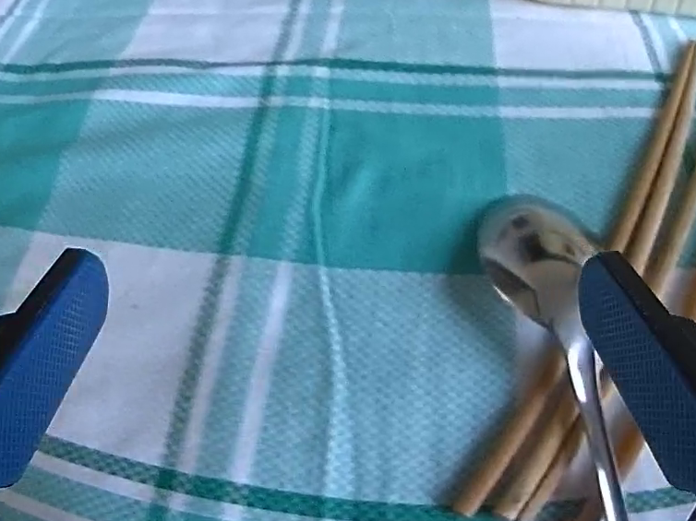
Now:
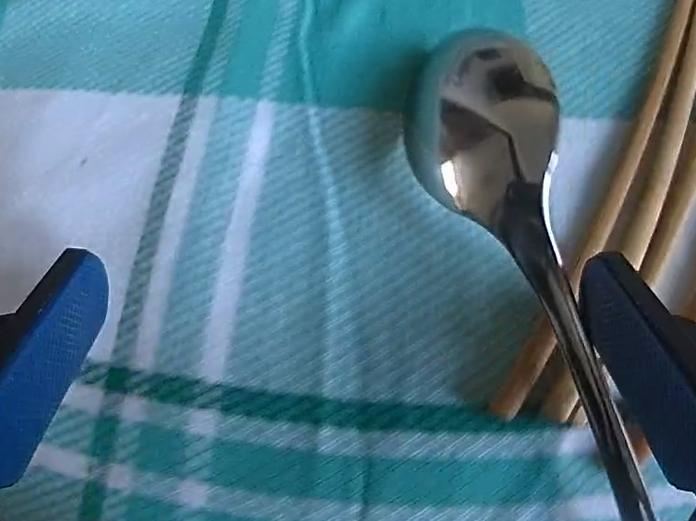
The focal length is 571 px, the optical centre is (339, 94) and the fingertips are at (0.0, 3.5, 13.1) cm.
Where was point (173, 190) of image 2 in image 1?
[210, 334]
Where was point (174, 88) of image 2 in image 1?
[210, 247]
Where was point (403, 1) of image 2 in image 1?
[403, 168]
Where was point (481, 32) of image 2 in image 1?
[470, 197]
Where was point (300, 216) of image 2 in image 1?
[312, 358]
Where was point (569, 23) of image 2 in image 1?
[545, 183]
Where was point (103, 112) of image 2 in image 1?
[152, 265]
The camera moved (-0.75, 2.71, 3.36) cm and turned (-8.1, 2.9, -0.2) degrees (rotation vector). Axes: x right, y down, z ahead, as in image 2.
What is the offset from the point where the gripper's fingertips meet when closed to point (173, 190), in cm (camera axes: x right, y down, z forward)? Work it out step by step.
In image 1: (210, 334)
Lens distortion: too large to triangulate
Depth by eye ~ 13.7 cm
Right of the camera ~ -4.2 cm
Down from the camera ~ 2.4 cm
Offset = (right, down, depth) - fingertips = (-4.2, 2.4, 13.7) - (0.0, 3.5, 13.1) = (-4.2, -1.1, 0.6) cm
Would the fingertips close on that exact spot? maybe
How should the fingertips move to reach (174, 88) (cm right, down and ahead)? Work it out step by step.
In image 1: (210, 247)
Lens distortion: too large to triangulate
Depth by eye ~ 15.7 cm
Right of the camera ~ -4.7 cm
Down from the camera ~ -0.2 cm
Offset = (right, down, depth) - fingertips = (-4.7, -0.2, 15.7) - (0.0, 3.5, 13.1) = (-4.7, -3.7, 2.6) cm
Would the fingertips close on that exact spot? no
